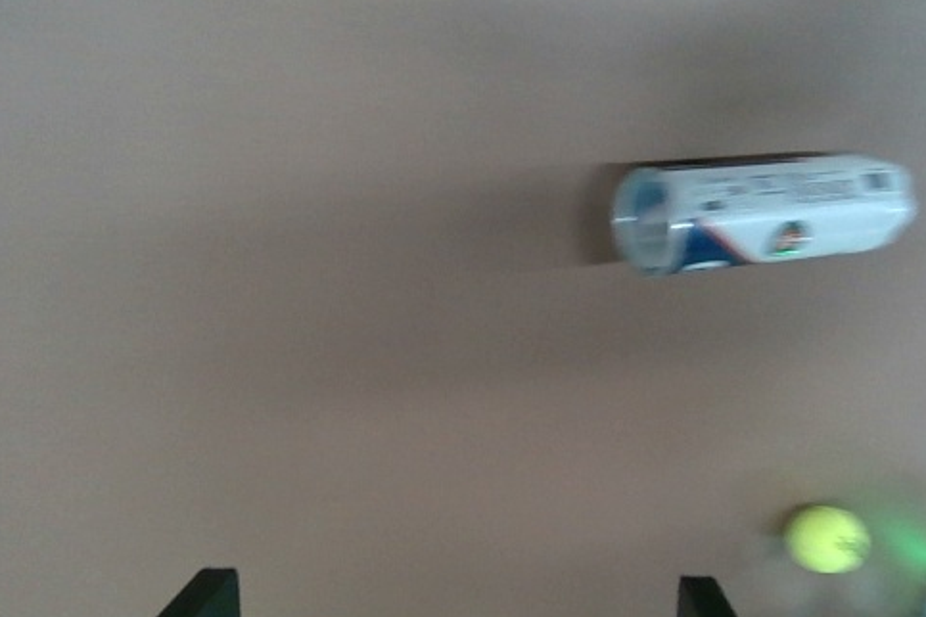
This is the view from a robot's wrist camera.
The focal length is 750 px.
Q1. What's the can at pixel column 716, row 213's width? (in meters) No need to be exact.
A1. 0.08

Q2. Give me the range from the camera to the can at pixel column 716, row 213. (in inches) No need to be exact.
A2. 19

